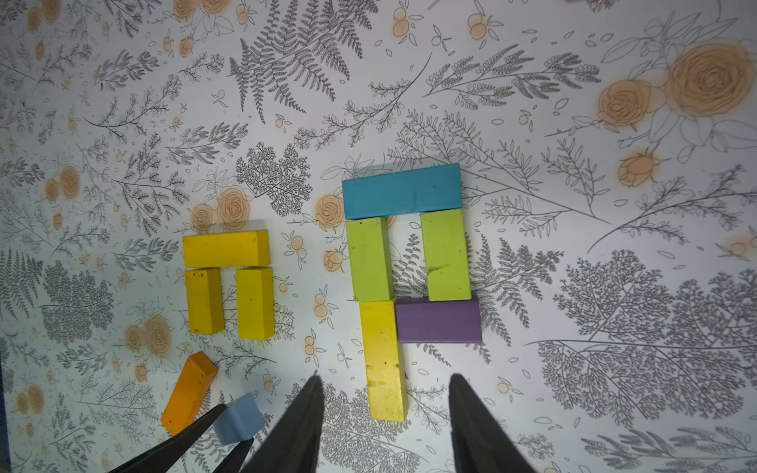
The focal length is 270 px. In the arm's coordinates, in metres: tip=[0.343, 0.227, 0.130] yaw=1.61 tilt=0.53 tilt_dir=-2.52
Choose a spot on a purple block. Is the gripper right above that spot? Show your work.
Purple block: at (438, 320)
Spot straight below the gripper: (426, 309)
Gap right in the picture ≈ 0.009 m
Gap up in the picture ≈ -0.006 m
Picture right, in the arm's axes = (cos(yaw), sin(yaw)) = (cos(1.61), sin(1.61)) = (-0.039, 0.999)
Picture up, in the arm's axes = (-sin(yaw), cos(yaw)) = (-0.999, -0.039)
Move = gap right × picture right + gap up × picture up = 0.009 × (-0.039, 0.999) + (-0.006) × (-0.999, -0.039) = (0.006, 0.009) m
New position = tip + move = (0.343, 0.227) + (0.006, 0.009) = (0.349, 0.236) m
Length of the move = √(0.006² + 0.009²) = 0.011 m
Lined up (within 0.02 m)? 0.011 < 0.02, so yes
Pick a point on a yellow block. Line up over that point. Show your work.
Yellow block: at (385, 360)
Spot straight below the gripper: (426, 309)
Gap right in the picture ≈ -0.032 m
Gap up in the picture ≈ -0.040 m
Picture right, in the arm's axes = (cos(yaw), sin(yaw)) = (cos(1.61), sin(1.61)) = (-0.039, 0.999)
Picture up, in the arm's axes = (-sin(yaw), cos(yaw)) = (-0.999, -0.039)
Move = gap right × picture right + gap up × picture up = -0.032 × (-0.039, 0.999) + (-0.040) × (-0.999, -0.039) = (0.041, -0.030) m
New position = tip + move = (0.343, 0.227) + (0.041, -0.030) = (0.384, 0.197) m
Length of the move = √(0.041² + (-0.030)²) = 0.051 m
Lined up to begin with (within 0.02 m)? 0.051 ≥ 0.02, so no
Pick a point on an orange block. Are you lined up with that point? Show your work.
Orange block: at (189, 391)
Spot straight below the gripper: (426, 309)
Gap right in the picture ≈ -0.239 m
Gap up in the picture ≈ -0.100 m
Picture right, in the arm's axes = (cos(yaw), sin(yaw)) = (cos(1.61), sin(1.61)) = (-0.039, 0.999)
Picture up, in the arm's axes = (-sin(yaw), cos(yaw)) = (-0.999, -0.039)
Move = gap right × picture right + gap up × picture up = -0.239 × (-0.039, 0.999) + (-0.100) × (-0.999, -0.039) = (0.109, -0.235) m
New position = tip + move = (0.343, 0.227) + (0.109, -0.235) = (0.452, -0.008) m
Length of the move = √(0.109² + (-0.235)²) = 0.259 m
Lined up (within 0.02 m)? 0.259 ≥ 0.02, so no
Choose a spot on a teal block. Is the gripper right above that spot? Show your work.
Teal block: at (401, 191)
Spot straight below the gripper: (426, 309)
Gap right in the picture ≈ -0.018 m
Gap up in the picture ≈ 0.081 m
Picture right, in the arm's axes = (cos(yaw), sin(yaw)) = (cos(1.61), sin(1.61)) = (-0.039, 0.999)
Picture up, in the arm's axes = (-sin(yaw), cos(yaw)) = (-0.999, -0.039)
Move = gap right × picture right + gap up × picture up = -0.018 × (-0.039, 0.999) + 0.081 × (-0.999, -0.039) = (-0.080, -0.021) m
New position = tip + move = (0.343, 0.227) + (-0.080, -0.021) = (0.263, 0.206) m
Length of the move = √((-0.080)² + (-0.021)²) = 0.083 m
Lined up (within 0.02 m)? 0.083 ≥ 0.02, so no
